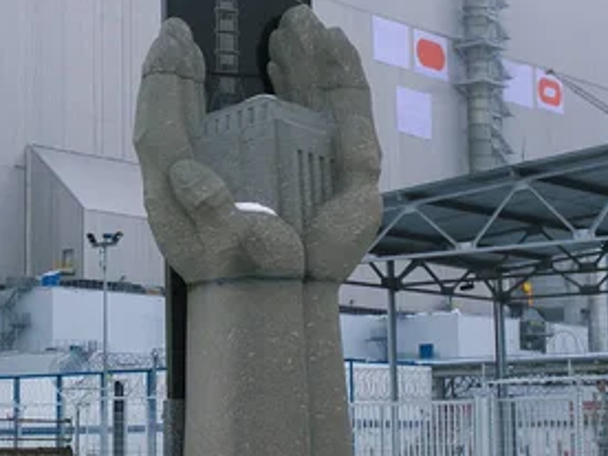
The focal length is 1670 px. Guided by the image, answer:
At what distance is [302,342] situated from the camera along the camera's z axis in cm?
1322

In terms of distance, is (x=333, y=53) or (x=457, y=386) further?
(x=457, y=386)

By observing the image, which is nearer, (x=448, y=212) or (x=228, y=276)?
(x=228, y=276)

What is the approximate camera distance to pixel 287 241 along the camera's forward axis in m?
13.0

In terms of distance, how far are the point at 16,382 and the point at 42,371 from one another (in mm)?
5803

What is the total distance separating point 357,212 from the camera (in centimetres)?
1346

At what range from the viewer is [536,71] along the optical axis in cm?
7115

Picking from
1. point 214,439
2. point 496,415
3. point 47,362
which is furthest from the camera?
point 47,362

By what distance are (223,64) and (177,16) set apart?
0.59m

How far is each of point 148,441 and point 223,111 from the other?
20.0 meters

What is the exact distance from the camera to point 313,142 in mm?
13593

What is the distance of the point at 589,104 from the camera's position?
73211 millimetres

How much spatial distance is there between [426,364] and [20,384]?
12662 millimetres

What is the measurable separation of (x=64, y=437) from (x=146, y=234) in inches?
721

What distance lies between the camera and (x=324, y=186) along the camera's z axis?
44.7ft

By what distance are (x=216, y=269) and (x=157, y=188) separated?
2.74 feet

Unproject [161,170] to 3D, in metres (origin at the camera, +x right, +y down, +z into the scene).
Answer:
(-1.14, -0.46, 13.31)

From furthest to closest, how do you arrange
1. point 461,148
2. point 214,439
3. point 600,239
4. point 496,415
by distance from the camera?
point 461,148
point 600,239
point 496,415
point 214,439

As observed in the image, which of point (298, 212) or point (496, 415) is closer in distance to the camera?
point (298, 212)

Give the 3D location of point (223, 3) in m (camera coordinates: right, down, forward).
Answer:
(-0.71, -1.98, 14.63)

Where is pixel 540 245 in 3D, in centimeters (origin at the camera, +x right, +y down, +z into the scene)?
(441, 32, 3161)

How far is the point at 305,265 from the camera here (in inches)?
521

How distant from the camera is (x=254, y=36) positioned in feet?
48.1
